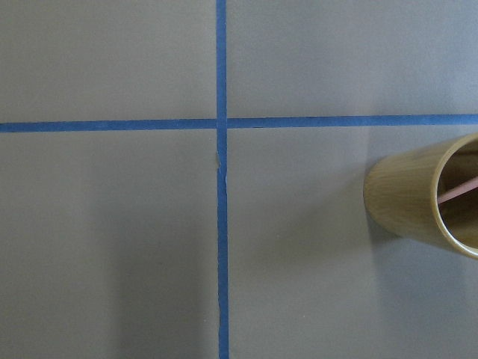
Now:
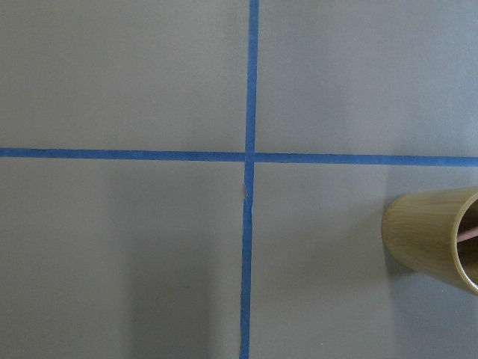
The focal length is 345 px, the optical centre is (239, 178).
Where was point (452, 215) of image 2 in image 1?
[432, 168]
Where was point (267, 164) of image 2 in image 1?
[240, 130]
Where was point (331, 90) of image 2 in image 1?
[306, 47]
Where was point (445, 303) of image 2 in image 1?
[432, 268]
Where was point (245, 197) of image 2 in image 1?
[218, 166]
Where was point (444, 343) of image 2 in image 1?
[431, 310]
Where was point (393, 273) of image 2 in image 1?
[377, 239]
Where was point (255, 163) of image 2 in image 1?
[228, 129]
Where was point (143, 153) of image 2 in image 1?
[108, 124]
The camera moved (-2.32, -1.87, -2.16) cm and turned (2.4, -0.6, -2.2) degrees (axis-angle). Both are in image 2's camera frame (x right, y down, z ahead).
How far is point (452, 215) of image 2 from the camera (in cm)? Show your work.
In image 1: (432, 168)
Lens distortion: small
Without the rotation = (432, 168) rotated by (-2.4, 0.6, 2.2) degrees = (437, 190)
Shift in y = 190 - 215 = -25 px
Pixels from centre = 190 - 178 = 12 px
Depth = (focal length · move down - pixels from centre · move ahead) / shift = (345 · (-1.87) - 12 · (-2.16)) / (-25) = (-645.15 - (-25.92)) / (-25) = -619.23 / (-25) = 24.8 cm
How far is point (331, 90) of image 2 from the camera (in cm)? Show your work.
In image 1: (306, 47)
Lens distortion: small
Without the rotation = (306, 47) rotated by (-2.4, 0.6, 2.2) degrees = (313, 66)
Shift in y = 66 - 90 = -24 px
Pixels from centre = 66 - 178 = -112 px
Depth = (focal length · move down - pixels from centre · move ahead) / shift = (345 · (-1.87) - (-112) · (-2.16)) / (-24) = (-645.15 - 241.92) / (-24) = -887.07 / (-24) = 37.0 cm
